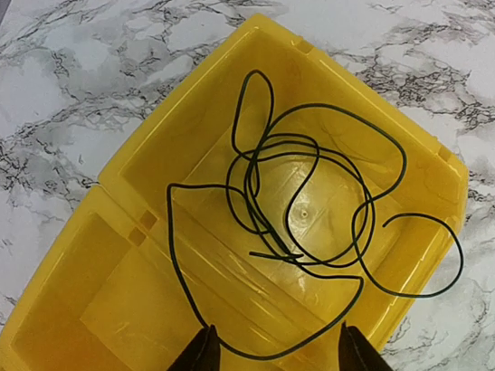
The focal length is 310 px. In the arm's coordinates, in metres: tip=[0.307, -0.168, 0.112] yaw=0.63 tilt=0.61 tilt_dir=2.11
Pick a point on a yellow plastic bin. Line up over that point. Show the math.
Yellow plastic bin: pixel (102, 318)
Going straight down, the gripper lands at: (271, 291)
Offset right in the image ≈ -0.125 m
Offset up in the image ≈ -0.027 m
Image right, in the arm's axes = (cos(yaw), sin(yaw)) = (cos(0.63), sin(0.63)) = (0.808, 0.589)
Image up, in the arm's axes = (-sin(yaw), cos(yaw)) = (-0.589, 0.808)
Move = offset right × image right + offset up × image up = -0.125 × (0.808, 0.589) + (-0.027) × (-0.589, 0.808) = (-0.085, -0.095) m
Target = tip + move = (0.307, -0.168) + (-0.085, -0.095) = (0.222, -0.263) m
Length of the move = √((-0.085)² + (-0.095)²) = 0.127 m
Already lined up (within 0.02 m)? 0.127 ≥ 0.02, so no
